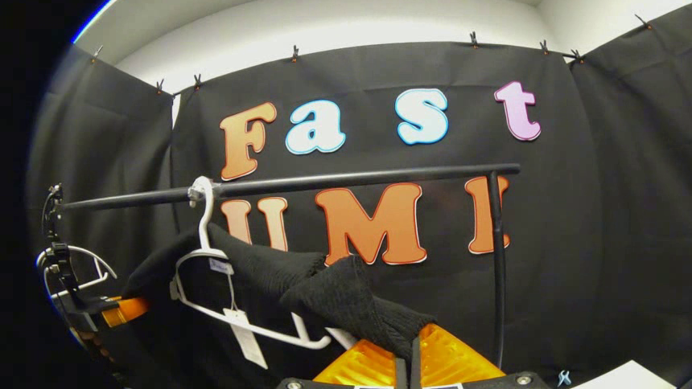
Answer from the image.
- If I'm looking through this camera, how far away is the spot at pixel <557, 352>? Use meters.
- approximately 0.674 m
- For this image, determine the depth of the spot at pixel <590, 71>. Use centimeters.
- approximately 74.2 cm
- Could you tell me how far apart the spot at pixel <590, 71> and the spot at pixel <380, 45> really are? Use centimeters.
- approximately 119.3 cm
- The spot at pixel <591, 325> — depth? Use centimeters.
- approximately 63.9 cm
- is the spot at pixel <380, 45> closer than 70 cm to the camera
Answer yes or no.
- no
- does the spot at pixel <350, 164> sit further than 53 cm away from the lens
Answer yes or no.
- yes
